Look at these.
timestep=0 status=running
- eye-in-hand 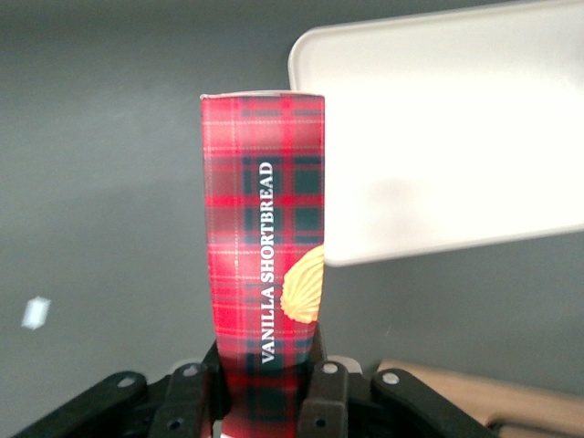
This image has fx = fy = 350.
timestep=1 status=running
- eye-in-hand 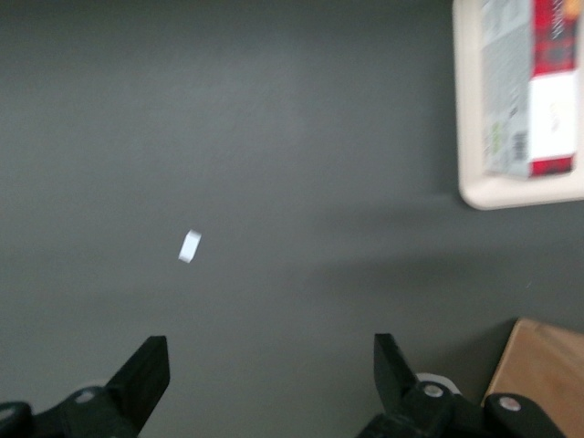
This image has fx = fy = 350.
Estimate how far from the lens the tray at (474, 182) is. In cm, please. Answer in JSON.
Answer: {"answer_cm": 43.1}
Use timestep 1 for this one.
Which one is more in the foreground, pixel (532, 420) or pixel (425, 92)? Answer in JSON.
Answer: {"answer": "pixel (532, 420)"}
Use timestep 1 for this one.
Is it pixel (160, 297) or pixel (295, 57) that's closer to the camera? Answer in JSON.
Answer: {"answer": "pixel (295, 57)"}
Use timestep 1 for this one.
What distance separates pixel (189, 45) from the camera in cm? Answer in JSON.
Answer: {"answer_cm": 42.1}
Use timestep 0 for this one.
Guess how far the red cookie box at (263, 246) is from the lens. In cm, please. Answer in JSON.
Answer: {"answer_cm": 11.6}
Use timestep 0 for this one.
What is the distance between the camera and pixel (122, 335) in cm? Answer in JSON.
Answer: {"answer_cm": 45.7}
